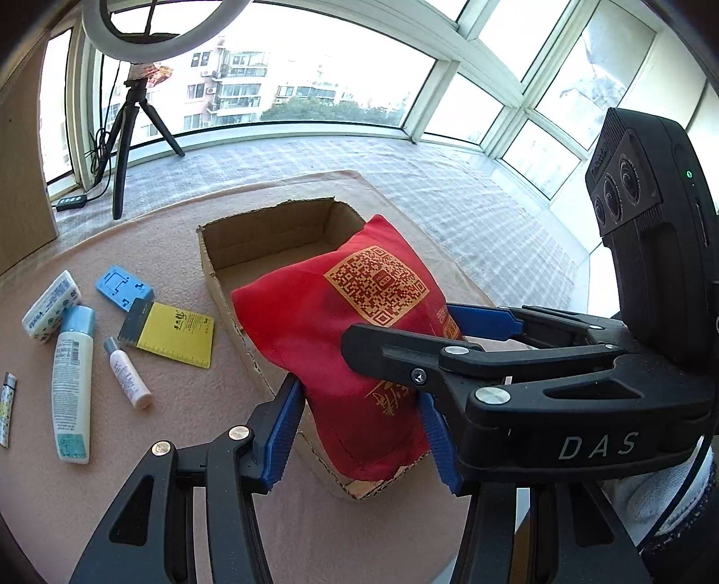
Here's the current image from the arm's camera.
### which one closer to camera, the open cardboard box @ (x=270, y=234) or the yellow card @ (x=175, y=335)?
The yellow card.

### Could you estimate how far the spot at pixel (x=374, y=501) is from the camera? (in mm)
191 millimetres.

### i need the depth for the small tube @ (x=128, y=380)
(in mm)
157 millimetres.

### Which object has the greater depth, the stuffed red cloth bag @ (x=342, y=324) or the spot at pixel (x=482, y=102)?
The spot at pixel (x=482, y=102).

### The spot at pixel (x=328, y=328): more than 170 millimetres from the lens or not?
No.

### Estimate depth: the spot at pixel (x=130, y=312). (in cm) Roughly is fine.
20 centimetres.

